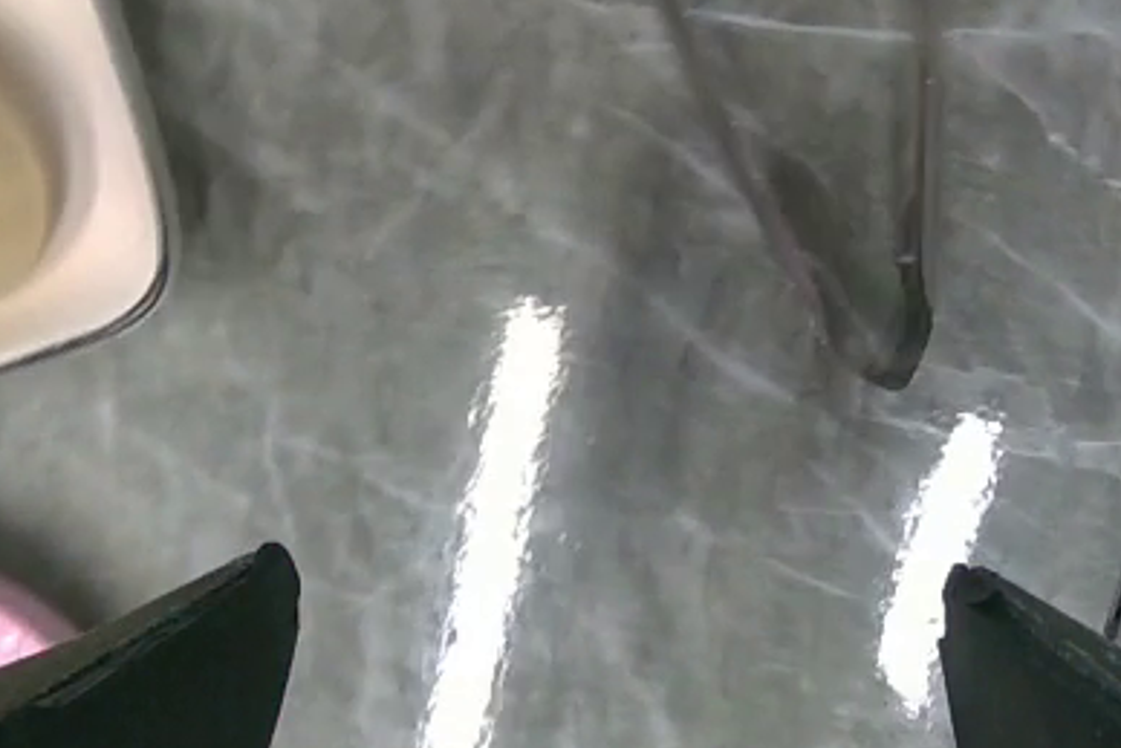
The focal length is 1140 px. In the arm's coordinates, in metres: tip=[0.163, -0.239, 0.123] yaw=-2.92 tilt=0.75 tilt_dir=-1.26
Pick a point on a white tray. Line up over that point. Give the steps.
White tray: pixel (44, 33)
Going straight down, the gripper lands at: (680, 463)
Gap right in the image ≈ -0.138 m
Gap up in the image ≈ 0.094 m
Image right, in the arm's axes = (cos(yaw), sin(yaw)) = (cos(-2.92), sin(-2.92)) = (-0.976, -0.220)
Image up, in the arm's axes = (-sin(yaw), cos(yaw)) = (0.220, -0.976)
Move = gap right * image right + gap up * image up = -0.138 * (-0.976, -0.220) + 0.094 * (0.220, -0.976) = (0.155, -0.061) m
Goal = tip + move = (0.163, -0.239) + (0.155, -0.061) = (0.318, -0.300) m
Length of the move = sqrt(0.155^2 + (-0.061)^2) = 0.167 m
Lined up already (within 0.02 m)? 0.167 >= 0.02, so no
